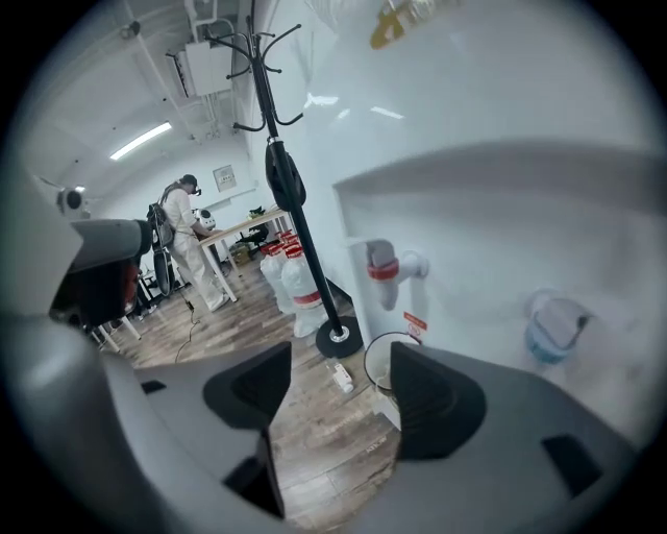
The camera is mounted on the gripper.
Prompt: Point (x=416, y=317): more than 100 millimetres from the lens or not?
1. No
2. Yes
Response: 2. Yes

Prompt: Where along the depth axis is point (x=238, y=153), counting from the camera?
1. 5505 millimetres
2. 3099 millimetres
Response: 2. 3099 millimetres

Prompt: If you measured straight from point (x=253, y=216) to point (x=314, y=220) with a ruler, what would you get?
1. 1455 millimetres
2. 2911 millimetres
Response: 1. 1455 millimetres

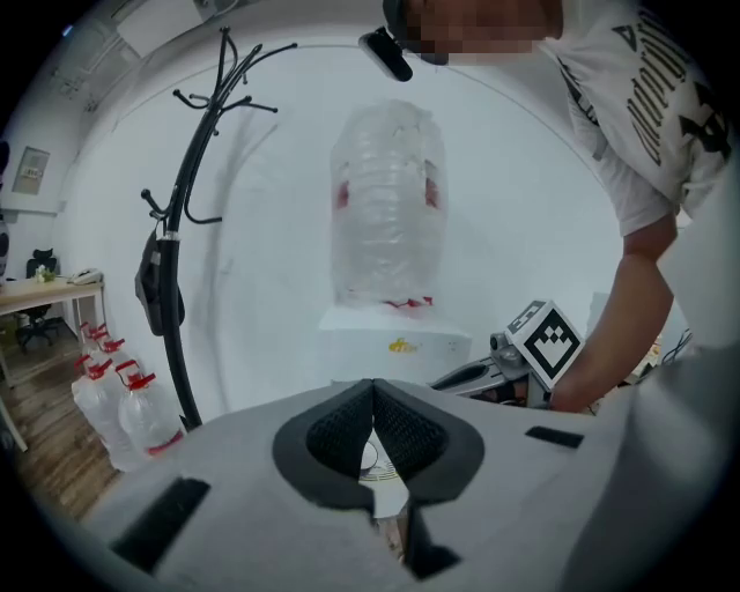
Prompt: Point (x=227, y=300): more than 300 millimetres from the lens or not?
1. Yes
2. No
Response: 1. Yes

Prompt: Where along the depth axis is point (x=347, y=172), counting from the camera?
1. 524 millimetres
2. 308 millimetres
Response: 2. 308 millimetres

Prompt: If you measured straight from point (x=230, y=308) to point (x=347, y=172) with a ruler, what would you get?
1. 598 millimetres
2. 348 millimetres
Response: 1. 598 millimetres

